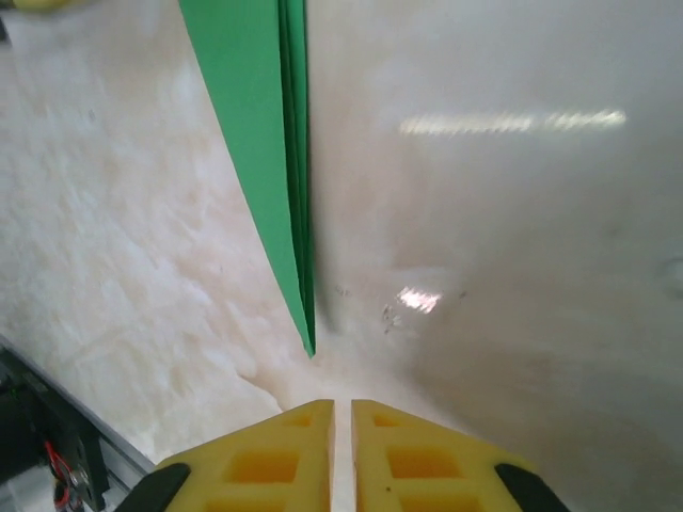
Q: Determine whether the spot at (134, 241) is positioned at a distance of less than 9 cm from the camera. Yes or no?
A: No
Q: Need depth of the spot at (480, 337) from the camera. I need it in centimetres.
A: ~8.7 cm
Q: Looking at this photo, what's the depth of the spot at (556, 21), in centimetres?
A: ~6.6 cm
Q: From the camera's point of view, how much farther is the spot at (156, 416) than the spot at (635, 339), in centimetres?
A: ~12.9 cm
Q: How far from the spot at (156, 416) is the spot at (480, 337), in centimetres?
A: ~17.2 cm
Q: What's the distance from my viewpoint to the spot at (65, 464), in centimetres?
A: ~29.6 cm
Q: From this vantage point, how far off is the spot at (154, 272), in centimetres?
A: ~16.6 cm
